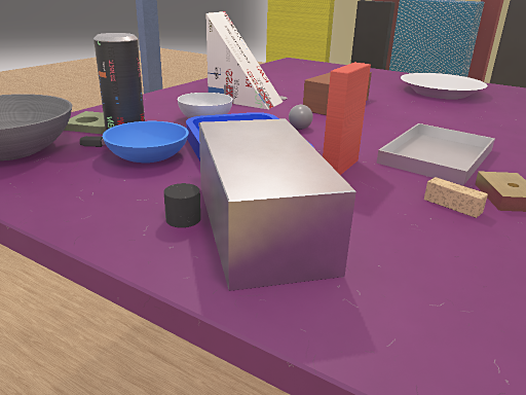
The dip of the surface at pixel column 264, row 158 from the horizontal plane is 0°.
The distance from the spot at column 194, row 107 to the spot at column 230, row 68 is 6 in.
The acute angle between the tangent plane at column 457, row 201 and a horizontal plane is 90°.
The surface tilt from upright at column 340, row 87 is 1°.
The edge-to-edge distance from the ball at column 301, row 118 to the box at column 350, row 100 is 4 in.
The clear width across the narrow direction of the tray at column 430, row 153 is 4 in.
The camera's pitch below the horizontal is 26°.
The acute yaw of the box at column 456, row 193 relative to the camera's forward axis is 46°.
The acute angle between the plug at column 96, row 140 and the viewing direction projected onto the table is 89°.
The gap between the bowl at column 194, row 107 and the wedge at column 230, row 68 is 3 in.
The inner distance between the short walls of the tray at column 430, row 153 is 6 in.
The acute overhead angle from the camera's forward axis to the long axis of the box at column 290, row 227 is 14°.
